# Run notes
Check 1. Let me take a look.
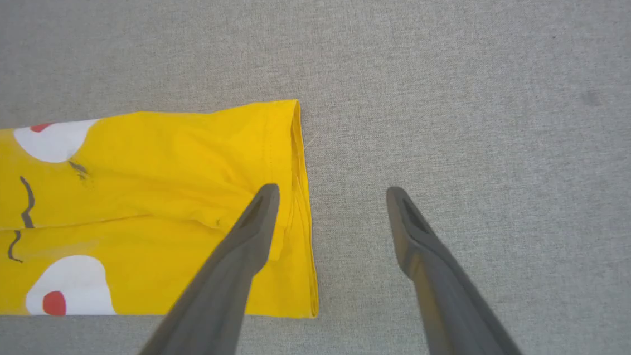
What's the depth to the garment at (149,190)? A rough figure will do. 0.18m.
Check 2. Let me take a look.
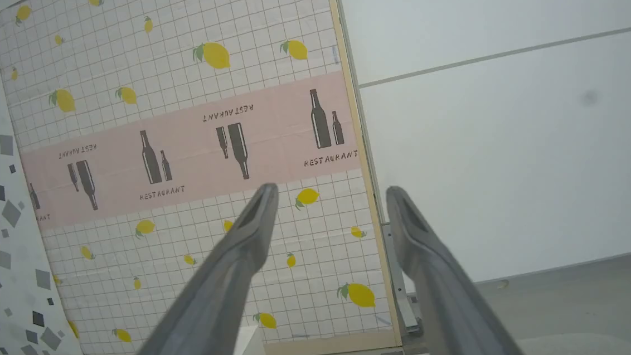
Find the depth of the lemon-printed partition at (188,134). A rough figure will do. 0.92m.
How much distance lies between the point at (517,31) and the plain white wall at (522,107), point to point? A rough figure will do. 0.27m.
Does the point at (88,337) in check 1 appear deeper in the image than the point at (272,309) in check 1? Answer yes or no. Yes.
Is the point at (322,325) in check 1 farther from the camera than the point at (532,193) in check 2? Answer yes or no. No.
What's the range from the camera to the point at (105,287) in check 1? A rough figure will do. 0.19m.
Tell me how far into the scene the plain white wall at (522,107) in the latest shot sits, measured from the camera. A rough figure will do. 0.95m.
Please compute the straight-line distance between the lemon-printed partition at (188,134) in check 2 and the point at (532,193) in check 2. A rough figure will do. 1.24m.
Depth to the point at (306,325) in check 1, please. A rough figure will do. 0.17m.
